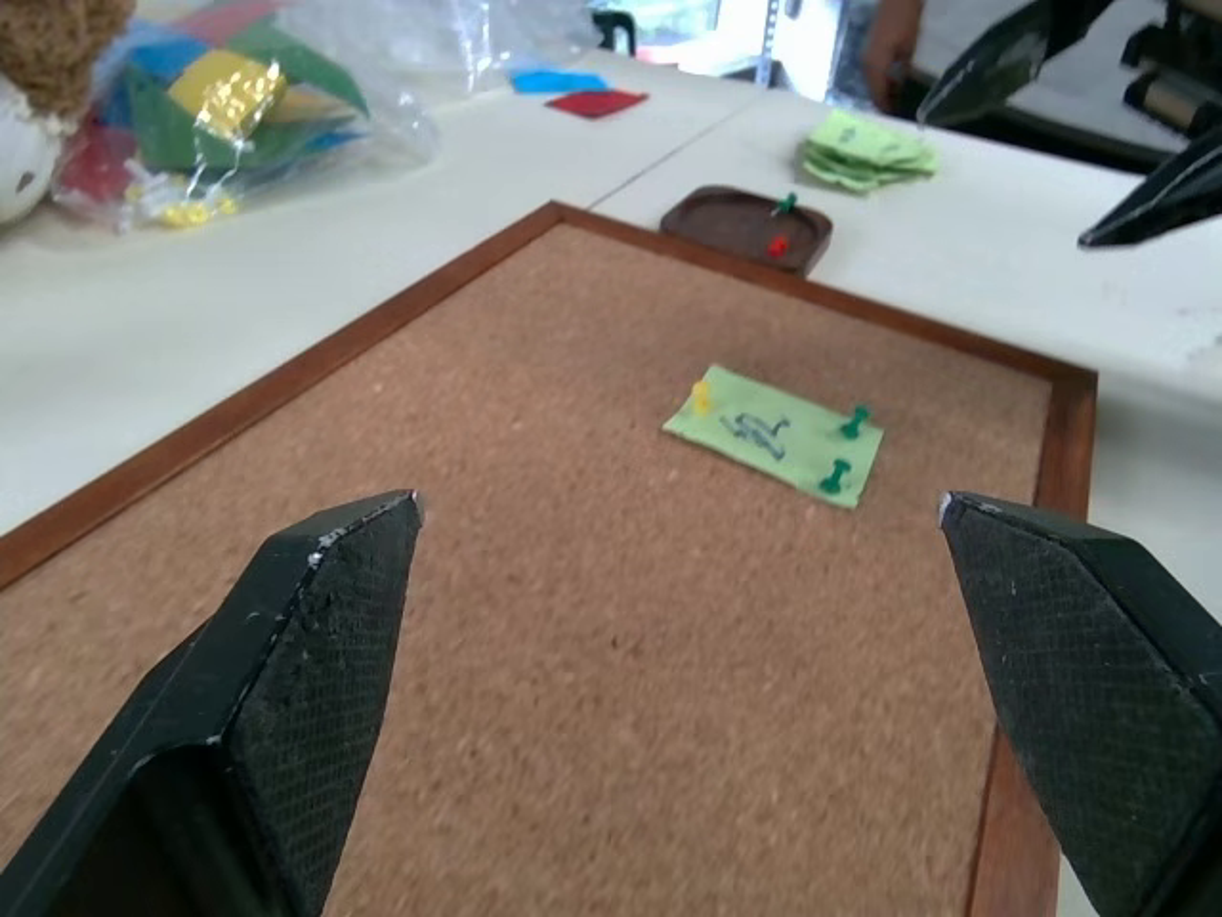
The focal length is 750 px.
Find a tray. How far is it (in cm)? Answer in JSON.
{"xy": [745, 228], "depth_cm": 42.5}
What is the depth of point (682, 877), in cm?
16.9
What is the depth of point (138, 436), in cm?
26.8
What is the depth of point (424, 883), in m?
0.16
